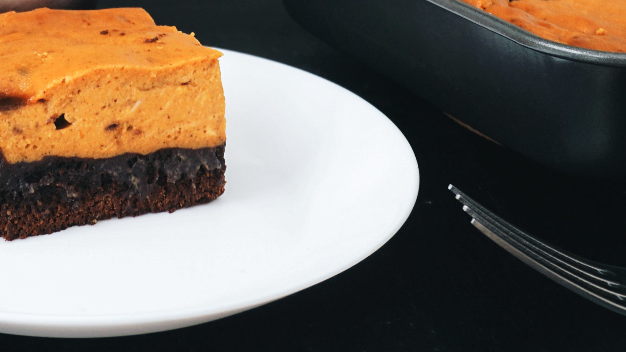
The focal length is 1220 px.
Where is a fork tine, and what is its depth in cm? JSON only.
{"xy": [534, 241], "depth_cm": 31.6}
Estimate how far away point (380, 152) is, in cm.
34.9
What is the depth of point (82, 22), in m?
0.370
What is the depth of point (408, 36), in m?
0.373
